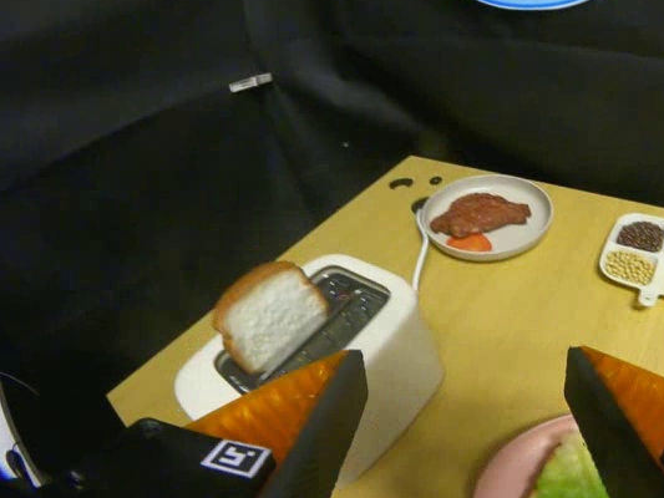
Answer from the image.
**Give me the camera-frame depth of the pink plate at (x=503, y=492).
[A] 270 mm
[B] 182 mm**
[A]

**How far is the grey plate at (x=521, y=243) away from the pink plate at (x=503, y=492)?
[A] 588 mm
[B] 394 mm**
[B]

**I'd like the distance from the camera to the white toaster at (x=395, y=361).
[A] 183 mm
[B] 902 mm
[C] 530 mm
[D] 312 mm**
[D]

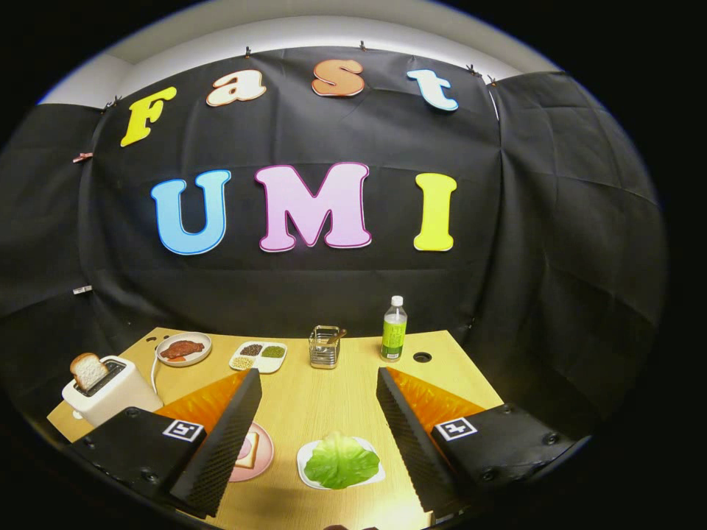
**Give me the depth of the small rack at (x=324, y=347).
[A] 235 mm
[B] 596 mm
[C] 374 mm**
[B]

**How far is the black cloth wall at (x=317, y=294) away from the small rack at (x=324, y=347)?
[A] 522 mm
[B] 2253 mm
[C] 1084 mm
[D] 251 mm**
[D]

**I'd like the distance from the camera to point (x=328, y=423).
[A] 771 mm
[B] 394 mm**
[B]

